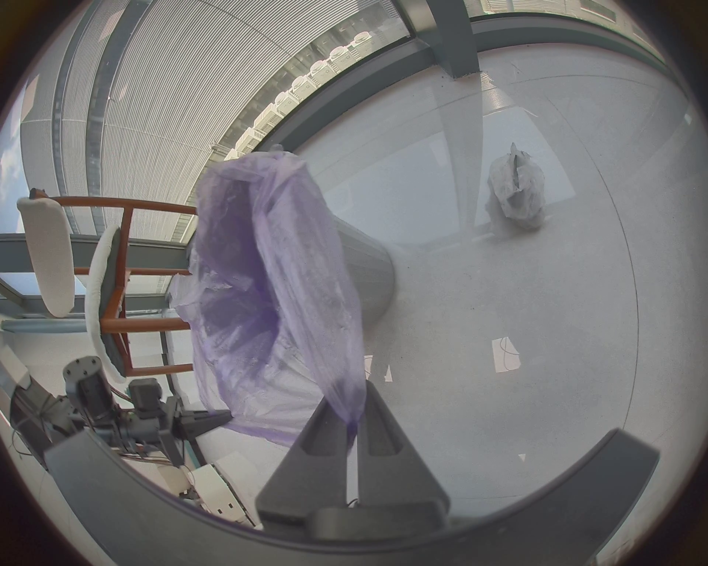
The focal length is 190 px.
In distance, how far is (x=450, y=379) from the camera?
268mm

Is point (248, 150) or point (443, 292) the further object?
point (248, 150)

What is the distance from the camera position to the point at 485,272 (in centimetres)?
24.6

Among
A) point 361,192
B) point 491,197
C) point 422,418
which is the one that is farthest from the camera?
point 361,192

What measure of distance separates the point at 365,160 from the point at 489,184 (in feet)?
0.785

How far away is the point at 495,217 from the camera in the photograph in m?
0.235

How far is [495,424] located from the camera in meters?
0.220

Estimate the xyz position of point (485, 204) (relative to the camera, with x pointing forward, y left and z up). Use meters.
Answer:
(0.241, -0.201, 0.119)

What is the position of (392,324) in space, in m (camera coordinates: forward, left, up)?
(0.324, -0.069, -0.071)

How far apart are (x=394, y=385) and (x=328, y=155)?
20.16 inches

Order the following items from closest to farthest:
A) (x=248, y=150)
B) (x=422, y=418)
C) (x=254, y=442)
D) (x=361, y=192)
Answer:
(x=422, y=418), (x=361, y=192), (x=248, y=150), (x=254, y=442)

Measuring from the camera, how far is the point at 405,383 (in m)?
0.307

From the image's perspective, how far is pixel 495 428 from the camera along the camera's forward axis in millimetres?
218

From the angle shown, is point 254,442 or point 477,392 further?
point 254,442

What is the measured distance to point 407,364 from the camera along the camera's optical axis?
0.307 meters

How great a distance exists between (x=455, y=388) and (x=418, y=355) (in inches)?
3.30

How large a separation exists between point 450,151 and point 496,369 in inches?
14.09

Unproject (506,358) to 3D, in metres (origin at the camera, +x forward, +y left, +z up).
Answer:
(0.225, -0.227, -0.111)

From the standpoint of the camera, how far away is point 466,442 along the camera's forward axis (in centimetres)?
24.1

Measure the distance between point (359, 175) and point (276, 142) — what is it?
300 millimetres

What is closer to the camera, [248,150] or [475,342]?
[475,342]

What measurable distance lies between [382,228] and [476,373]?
288 mm

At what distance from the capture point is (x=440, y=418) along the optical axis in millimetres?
270
